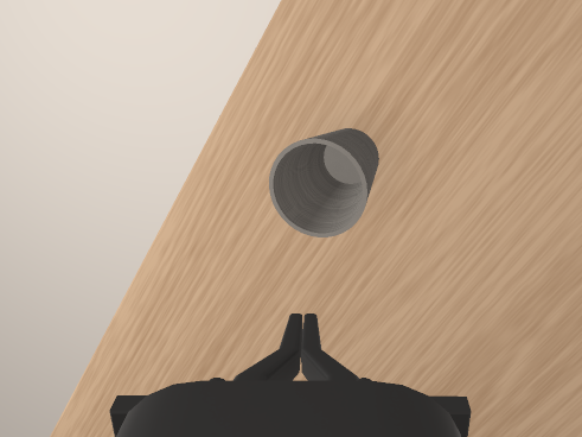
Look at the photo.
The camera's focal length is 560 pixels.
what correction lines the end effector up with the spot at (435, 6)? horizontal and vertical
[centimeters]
7.9 cm to the right and 8.1 cm up in the gripper's own frame.
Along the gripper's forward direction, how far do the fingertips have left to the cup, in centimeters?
24.5 cm more.
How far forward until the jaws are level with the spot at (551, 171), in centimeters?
About 22.2 cm.
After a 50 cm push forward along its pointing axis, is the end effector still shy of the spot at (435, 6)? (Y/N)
N
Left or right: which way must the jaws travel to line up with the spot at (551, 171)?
From what I can see, right.
